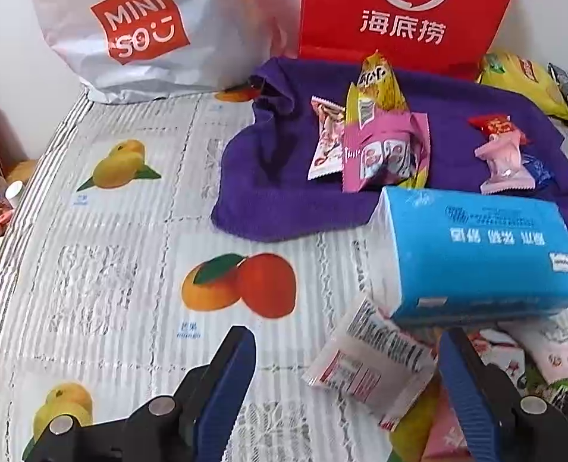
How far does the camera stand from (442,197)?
0.761ft

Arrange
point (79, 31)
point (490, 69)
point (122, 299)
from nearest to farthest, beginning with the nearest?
point (122, 299)
point (79, 31)
point (490, 69)

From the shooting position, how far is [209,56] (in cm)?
35.1

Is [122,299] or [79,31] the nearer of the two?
[122,299]

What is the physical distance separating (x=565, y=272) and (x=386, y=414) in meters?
0.160

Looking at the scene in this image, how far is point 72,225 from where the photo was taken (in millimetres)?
291

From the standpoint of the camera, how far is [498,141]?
320 millimetres

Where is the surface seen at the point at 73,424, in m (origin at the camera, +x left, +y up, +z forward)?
(0.054, -0.046, 0.070)

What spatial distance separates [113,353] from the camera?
0.743 feet

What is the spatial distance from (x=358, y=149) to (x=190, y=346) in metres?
0.191

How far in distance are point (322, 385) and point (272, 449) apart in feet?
0.172

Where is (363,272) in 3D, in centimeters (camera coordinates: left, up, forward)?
(-5.9, -3.1, 26.7)

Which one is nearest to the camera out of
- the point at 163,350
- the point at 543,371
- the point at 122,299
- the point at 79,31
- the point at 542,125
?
the point at 543,371

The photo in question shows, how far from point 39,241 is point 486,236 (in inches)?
14.34

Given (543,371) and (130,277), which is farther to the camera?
(130,277)

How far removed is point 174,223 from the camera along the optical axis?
0.291 m

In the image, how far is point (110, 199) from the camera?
0.308 m

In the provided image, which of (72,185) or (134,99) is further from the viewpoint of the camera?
(134,99)

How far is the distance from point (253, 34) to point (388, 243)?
281mm

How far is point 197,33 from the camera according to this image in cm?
32.2

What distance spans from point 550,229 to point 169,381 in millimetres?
290

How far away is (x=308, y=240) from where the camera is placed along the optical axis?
0.283 meters

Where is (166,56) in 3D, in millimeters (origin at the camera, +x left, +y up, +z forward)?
(130, 181, 341)
